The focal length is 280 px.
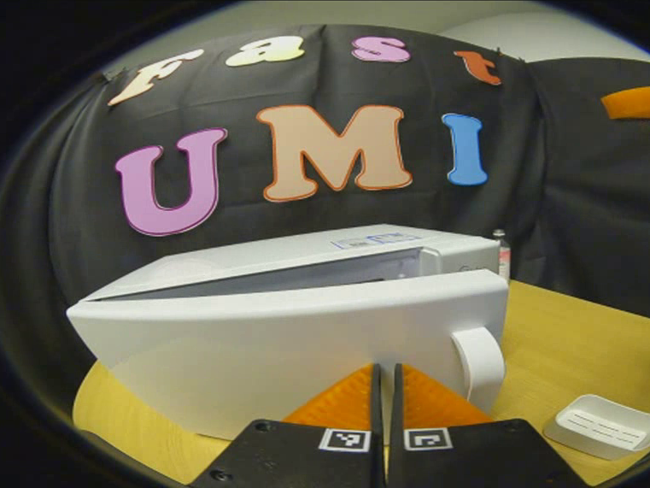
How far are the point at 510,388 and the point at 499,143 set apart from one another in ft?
2.443

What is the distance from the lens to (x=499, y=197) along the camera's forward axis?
636 millimetres

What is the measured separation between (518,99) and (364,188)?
660 millimetres

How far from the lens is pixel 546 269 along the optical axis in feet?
2.059

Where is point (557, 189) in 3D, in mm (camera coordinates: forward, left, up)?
(603, -699, 223)

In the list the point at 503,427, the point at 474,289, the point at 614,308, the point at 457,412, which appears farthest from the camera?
the point at 614,308

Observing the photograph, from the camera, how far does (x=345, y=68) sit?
0.637 m

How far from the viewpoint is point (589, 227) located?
572mm

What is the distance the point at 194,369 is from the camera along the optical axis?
0.148m

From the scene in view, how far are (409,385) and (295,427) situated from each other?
0.063 m

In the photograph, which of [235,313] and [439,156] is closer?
[235,313]

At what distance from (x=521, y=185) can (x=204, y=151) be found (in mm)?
873

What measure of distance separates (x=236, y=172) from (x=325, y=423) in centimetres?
60.9

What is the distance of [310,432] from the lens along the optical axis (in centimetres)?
6.7

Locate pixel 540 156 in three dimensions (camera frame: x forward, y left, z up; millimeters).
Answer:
(618, -645, 342)

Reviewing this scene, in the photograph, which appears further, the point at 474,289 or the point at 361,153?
the point at 361,153

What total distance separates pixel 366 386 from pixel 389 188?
61.5 centimetres

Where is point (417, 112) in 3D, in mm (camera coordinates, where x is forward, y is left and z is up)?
(653, -231, 429)

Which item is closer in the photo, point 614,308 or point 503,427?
point 503,427

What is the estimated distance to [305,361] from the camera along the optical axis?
143mm

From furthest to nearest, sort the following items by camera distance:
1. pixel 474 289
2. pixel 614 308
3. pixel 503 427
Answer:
1. pixel 614 308
2. pixel 474 289
3. pixel 503 427

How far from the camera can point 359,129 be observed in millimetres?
643

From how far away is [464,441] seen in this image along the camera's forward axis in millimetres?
51
